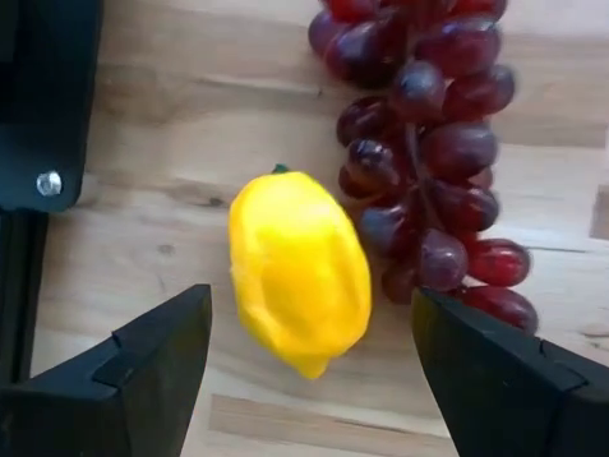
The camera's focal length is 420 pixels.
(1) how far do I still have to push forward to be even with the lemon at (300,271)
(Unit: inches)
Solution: 0.8 inches
